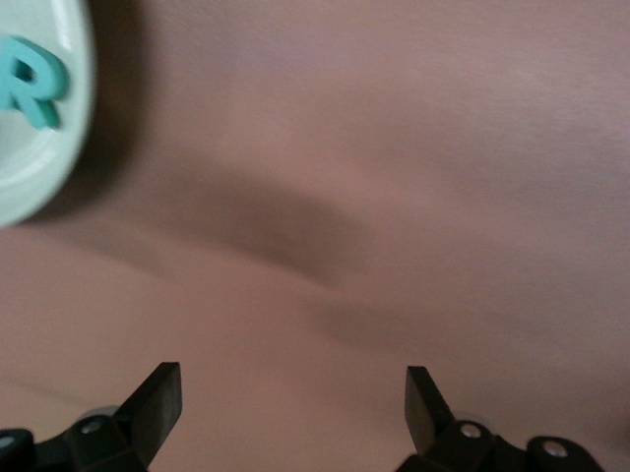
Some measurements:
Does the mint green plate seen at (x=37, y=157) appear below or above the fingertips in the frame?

above

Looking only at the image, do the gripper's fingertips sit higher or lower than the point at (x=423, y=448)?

higher

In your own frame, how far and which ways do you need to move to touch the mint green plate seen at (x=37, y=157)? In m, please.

left: 0.127, then up: 0.100, then forward: 0.030

